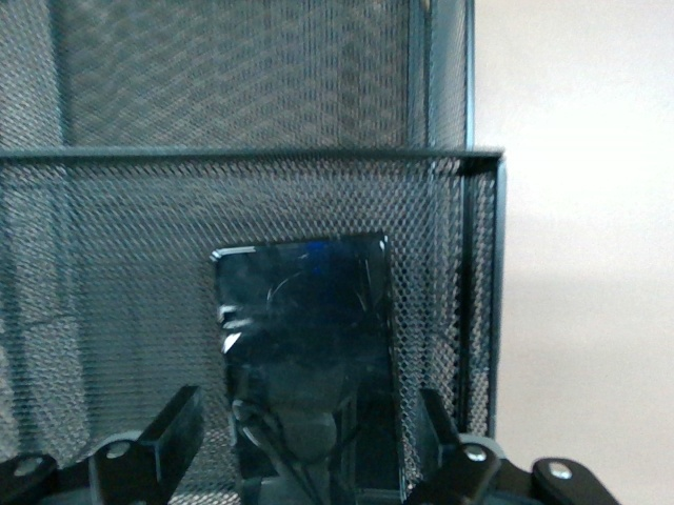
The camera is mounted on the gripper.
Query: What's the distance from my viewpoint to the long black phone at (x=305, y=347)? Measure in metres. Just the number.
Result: 0.163
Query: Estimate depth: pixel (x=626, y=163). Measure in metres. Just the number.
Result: 0.301
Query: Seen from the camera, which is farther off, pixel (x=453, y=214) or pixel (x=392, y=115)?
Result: pixel (x=392, y=115)
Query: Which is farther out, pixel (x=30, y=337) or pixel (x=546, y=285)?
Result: pixel (x=546, y=285)
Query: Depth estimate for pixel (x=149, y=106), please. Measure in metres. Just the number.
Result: 0.279
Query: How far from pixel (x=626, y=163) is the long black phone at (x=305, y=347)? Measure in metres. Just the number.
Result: 0.286
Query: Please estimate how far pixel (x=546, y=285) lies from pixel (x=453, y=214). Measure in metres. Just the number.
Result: 0.179
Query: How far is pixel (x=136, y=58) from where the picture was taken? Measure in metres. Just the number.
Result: 0.274
